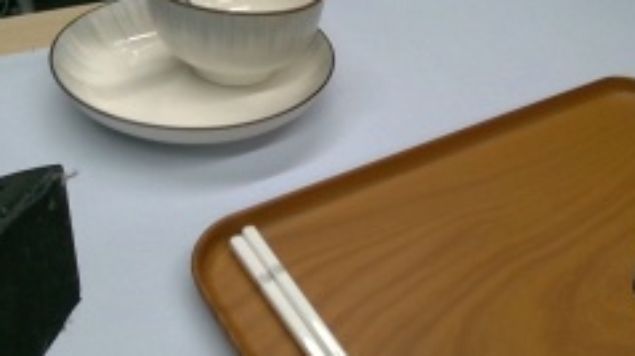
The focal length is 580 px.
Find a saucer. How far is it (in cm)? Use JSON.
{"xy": [123, 78], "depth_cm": 38.3}
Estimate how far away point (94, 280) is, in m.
0.267
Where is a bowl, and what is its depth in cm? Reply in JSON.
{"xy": [240, 33], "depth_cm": 33.3}
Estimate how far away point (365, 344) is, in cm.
25.2
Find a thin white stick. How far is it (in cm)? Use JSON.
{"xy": [306, 309], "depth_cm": 25.7}
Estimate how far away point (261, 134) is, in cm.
35.9
